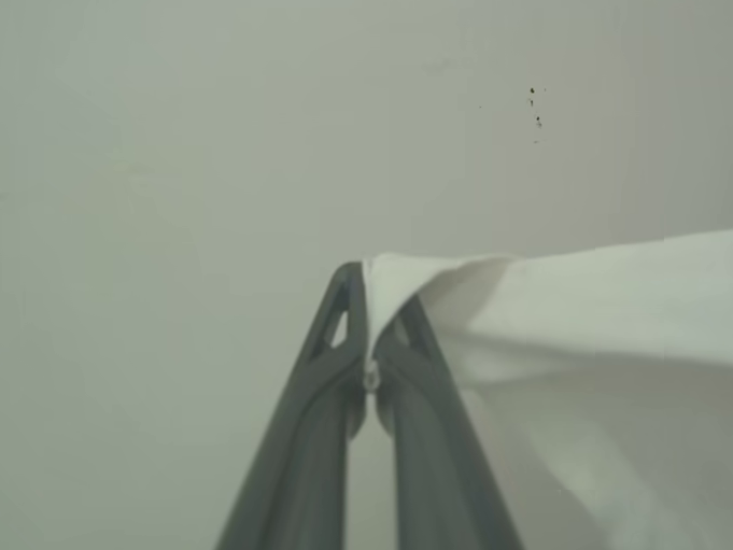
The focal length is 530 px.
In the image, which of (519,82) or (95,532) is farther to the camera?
(95,532)

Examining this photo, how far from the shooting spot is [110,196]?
0.479 m

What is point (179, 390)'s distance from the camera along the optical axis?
1.637 feet

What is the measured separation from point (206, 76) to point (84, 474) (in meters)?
0.391

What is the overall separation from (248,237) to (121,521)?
30.2 cm

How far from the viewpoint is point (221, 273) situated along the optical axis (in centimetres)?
48.4

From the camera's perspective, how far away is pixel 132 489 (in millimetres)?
514

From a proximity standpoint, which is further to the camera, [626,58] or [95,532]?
[95,532]

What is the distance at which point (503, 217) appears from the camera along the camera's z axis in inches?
18.30

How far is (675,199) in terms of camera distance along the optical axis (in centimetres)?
45.4

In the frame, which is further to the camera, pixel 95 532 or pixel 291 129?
pixel 95 532

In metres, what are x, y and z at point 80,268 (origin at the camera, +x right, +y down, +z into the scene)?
(-0.263, -0.006, 0.489)

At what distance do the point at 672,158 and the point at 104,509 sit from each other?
2.040ft

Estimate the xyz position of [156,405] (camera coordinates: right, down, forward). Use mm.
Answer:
(-195, 121, 502)

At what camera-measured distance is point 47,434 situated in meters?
0.511

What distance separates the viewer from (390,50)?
0.452 meters

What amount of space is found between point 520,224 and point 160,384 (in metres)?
0.362

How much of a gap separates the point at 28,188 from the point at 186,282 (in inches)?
6.65

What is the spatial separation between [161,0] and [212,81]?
0.074m

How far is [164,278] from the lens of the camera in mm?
487

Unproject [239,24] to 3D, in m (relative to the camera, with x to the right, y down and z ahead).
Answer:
(-0.113, -0.223, 0.454)
